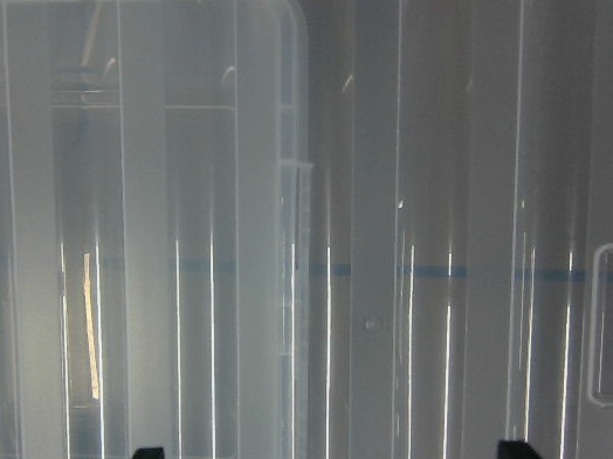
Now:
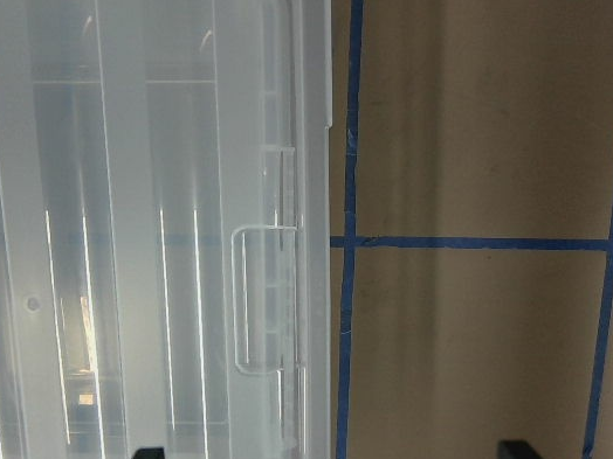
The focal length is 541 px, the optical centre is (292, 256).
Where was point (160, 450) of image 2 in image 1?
on the gripper
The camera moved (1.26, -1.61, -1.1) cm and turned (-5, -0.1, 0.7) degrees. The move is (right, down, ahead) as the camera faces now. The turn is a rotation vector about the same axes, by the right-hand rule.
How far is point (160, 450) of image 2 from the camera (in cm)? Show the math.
Match in image 1: it moves with the camera, so can't triangulate
Depth by eye ≈ 14.8 cm
